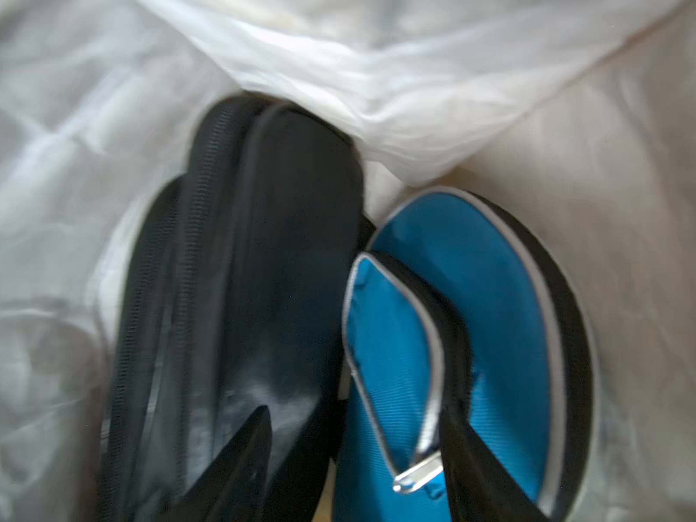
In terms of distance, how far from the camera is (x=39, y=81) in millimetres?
75

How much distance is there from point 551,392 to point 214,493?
0.358 ft

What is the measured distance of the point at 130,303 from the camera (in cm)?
13.2

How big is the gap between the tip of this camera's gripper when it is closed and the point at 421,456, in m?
0.049

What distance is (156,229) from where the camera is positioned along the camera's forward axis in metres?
0.133

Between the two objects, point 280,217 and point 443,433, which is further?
point 280,217

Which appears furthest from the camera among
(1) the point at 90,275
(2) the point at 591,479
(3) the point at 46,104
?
(1) the point at 90,275

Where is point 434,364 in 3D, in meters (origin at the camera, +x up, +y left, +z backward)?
(-0.041, -0.037, -0.126)

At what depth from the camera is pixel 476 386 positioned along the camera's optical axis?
0.126 metres

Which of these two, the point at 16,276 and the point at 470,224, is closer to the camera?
the point at 16,276

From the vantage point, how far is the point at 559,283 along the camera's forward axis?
11.0 centimetres

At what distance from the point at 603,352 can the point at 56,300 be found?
20.4 cm

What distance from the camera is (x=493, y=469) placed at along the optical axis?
6.8 centimetres

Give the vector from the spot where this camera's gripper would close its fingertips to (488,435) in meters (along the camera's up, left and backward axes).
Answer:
(-0.018, -0.055, -0.024)

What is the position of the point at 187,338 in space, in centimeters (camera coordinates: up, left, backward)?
(-2.8, 6.3, -11.8)

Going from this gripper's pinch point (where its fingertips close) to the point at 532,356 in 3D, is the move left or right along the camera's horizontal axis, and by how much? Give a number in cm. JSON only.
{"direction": "right", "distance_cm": 6.7}

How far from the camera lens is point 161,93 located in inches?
4.10

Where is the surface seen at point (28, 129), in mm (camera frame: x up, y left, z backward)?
(33, 85, -79)

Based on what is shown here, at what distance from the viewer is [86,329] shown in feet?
0.417

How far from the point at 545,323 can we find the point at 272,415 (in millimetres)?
131

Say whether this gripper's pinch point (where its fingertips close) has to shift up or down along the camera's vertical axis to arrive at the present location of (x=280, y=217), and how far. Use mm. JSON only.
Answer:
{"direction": "up", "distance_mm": 68}

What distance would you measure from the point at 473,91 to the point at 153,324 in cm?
15.0

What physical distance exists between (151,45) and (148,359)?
11.2 cm

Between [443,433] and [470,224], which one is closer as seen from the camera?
[443,433]

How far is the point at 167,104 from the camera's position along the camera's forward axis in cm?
10.9

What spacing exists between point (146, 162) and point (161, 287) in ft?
0.164

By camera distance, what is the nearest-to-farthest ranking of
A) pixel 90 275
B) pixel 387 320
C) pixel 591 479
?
pixel 591 479
pixel 90 275
pixel 387 320
